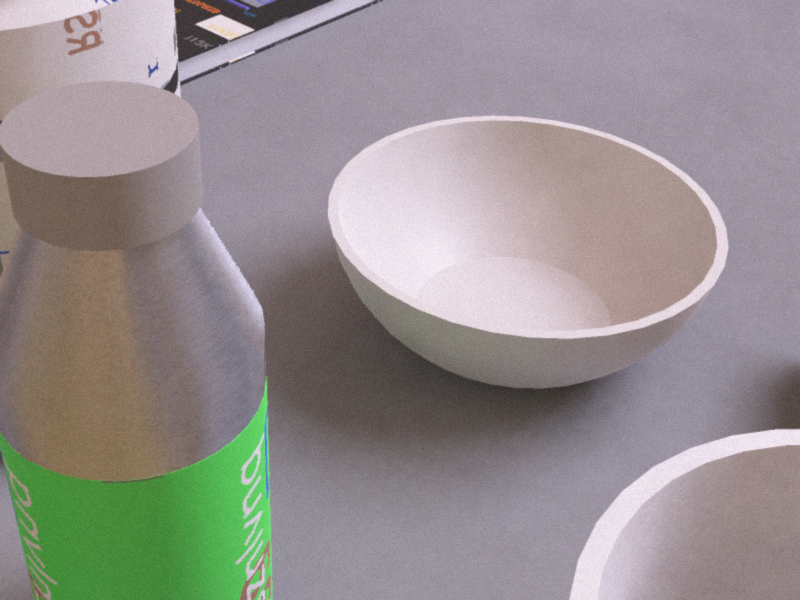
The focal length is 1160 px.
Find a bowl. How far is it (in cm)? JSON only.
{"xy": [525, 247], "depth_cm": 37.6}
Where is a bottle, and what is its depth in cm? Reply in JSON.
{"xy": [128, 358], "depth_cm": 18.1}
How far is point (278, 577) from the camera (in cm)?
27.4
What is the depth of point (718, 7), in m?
0.56
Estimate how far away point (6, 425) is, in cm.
19.3
